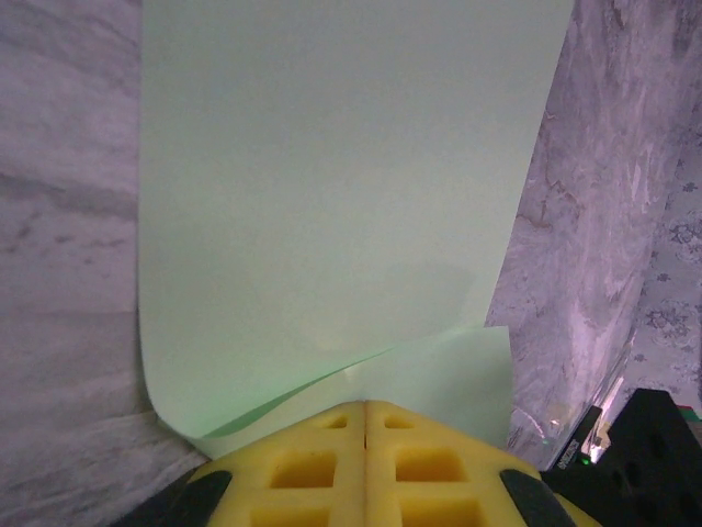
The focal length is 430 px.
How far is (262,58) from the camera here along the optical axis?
2.23 inches

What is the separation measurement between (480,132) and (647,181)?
11.71 inches

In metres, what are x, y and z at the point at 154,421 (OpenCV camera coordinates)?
(-0.027, 0.021, 0.058)

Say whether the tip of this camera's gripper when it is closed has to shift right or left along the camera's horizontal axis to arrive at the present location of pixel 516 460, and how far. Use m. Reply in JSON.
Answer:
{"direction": "right", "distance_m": 0.023}

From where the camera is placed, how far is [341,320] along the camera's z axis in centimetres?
8.4

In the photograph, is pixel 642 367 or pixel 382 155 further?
pixel 642 367

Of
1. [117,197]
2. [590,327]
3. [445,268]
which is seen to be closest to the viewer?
[117,197]

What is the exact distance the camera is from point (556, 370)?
9.78 inches

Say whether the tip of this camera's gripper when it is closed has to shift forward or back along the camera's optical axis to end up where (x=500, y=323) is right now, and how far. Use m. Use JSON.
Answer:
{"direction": "forward", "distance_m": 0.060}

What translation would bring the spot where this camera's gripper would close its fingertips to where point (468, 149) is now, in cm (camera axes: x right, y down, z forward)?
(2.6, -6.3, 1.2)

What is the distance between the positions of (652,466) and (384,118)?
114mm

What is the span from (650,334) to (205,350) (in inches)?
25.82

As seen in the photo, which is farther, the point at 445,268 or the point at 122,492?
the point at 445,268

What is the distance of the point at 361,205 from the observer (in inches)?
3.13

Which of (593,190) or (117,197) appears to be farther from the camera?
(593,190)

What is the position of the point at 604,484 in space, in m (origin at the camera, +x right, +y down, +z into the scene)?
(0.063, 0.056, 0.107)

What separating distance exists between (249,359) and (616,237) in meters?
0.298

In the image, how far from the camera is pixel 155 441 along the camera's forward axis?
0.059 m

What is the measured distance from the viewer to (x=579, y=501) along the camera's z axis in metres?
0.105

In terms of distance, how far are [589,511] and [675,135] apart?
40.5cm

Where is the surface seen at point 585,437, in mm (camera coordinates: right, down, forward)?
(204, 154, 379)

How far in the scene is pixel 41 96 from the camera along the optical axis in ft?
0.131

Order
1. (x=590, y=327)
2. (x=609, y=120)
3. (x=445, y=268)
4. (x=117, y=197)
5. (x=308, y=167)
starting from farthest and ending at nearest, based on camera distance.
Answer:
(x=590, y=327) → (x=609, y=120) → (x=445, y=268) → (x=308, y=167) → (x=117, y=197)

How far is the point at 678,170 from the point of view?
0.516 m

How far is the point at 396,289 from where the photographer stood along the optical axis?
3.77 inches

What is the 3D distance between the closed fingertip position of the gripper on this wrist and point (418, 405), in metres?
0.023

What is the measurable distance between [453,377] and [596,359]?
29.5cm
